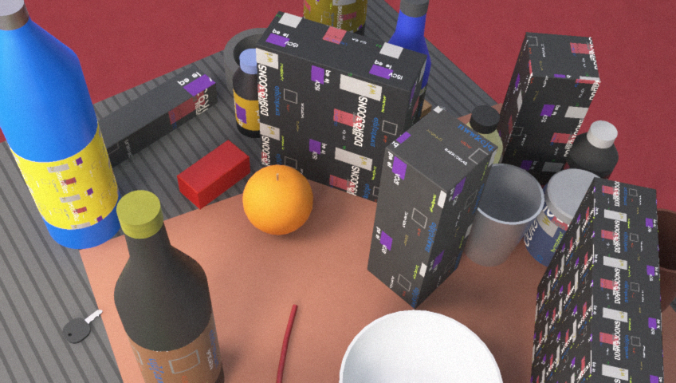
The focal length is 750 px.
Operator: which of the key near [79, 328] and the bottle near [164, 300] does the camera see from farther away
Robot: key
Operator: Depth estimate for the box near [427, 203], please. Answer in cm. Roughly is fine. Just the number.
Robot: 69
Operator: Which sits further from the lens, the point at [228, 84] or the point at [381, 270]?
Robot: point at [228, 84]
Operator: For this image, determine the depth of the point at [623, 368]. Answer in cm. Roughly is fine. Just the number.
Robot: 58
